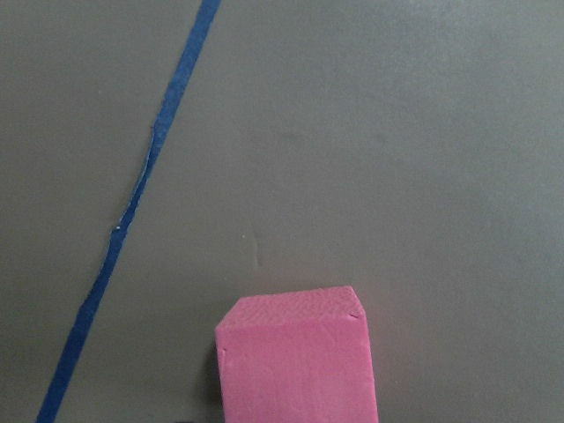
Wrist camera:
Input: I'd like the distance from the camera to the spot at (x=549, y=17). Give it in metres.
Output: The depth is 0.211 m.
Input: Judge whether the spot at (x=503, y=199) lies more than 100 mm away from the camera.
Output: yes
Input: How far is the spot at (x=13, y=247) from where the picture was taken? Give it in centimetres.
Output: 22.7 cm, roughly.
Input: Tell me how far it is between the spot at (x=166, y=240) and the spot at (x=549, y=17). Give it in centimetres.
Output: About 23.4 cm, straight-line.
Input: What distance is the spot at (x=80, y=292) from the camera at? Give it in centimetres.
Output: 22.4 cm.
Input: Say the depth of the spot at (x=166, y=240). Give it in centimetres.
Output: Estimated at 22.2 cm.
